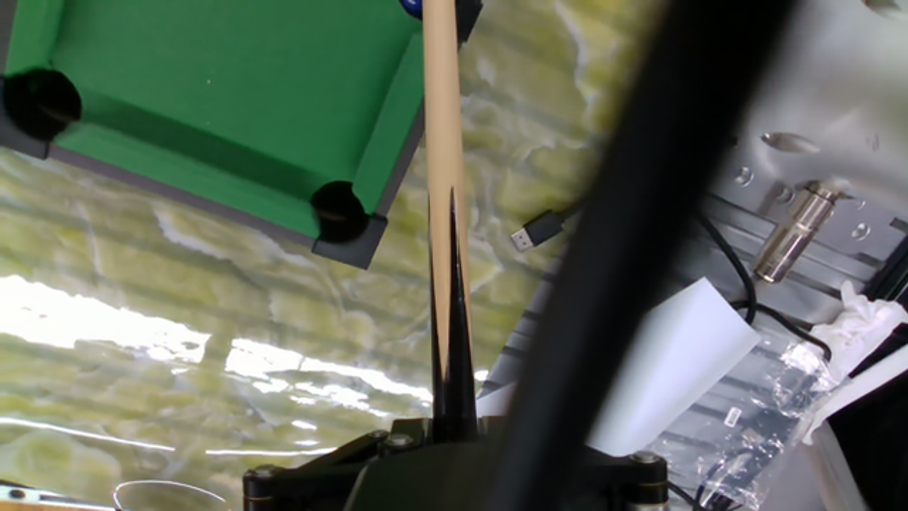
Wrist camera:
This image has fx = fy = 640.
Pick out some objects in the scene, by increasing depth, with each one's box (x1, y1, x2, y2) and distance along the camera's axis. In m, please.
- green mini pool table: [0, 0, 423, 267], 0.439 m
- black USB cable: [511, 200, 583, 251], 0.563 m
- silver metal cylinder: [753, 182, 838, 282], 0.586 m
- white crumpled tissue: [810, 281, 908, 390], 0.650 m
- clear plastic bag: [647, 329, 830, 510], 0.713 m

